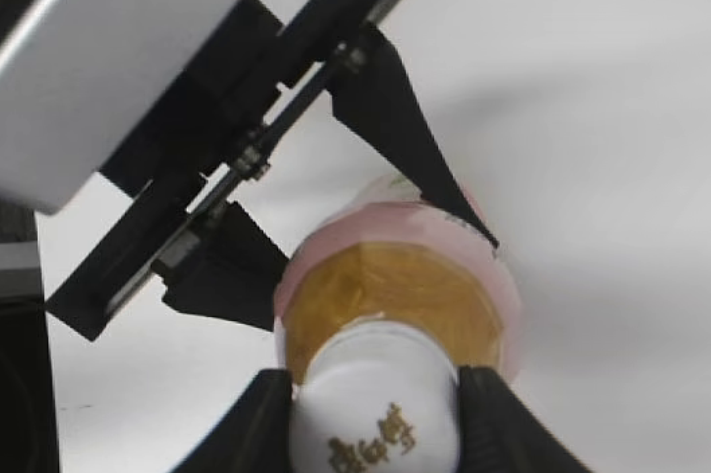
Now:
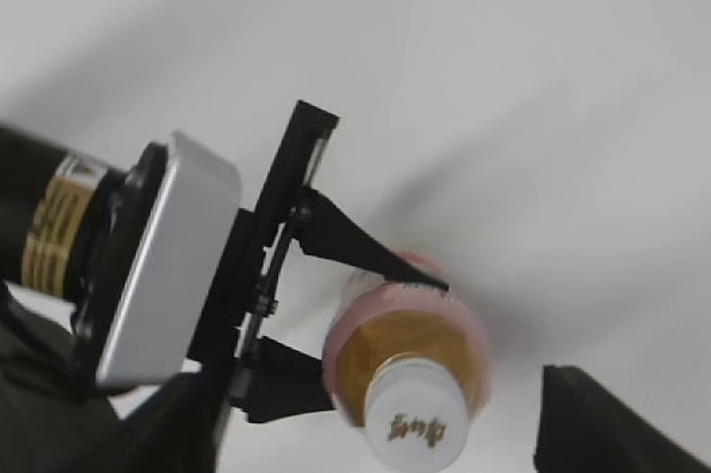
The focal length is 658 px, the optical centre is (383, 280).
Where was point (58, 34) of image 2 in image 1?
out of view
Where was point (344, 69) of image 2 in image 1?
out of view
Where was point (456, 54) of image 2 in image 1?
out of view
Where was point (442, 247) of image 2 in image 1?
[497, 182]
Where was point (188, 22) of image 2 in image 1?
out of view
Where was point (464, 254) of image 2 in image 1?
[519, 199]
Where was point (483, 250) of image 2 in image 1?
[543, 203]
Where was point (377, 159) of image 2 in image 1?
[459, 47]
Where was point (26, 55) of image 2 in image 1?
out of view
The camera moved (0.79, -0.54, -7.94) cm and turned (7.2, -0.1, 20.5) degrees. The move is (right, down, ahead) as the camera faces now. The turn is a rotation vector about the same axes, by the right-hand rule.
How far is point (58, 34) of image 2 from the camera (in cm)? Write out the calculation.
In image 1: out of view, so can't triangulate
Depth by eye ≈ 52.7 cm
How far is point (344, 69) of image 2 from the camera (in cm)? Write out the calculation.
In image 1: out of view, so can't triangulate
Depth by eye ≈ 48.7 cm
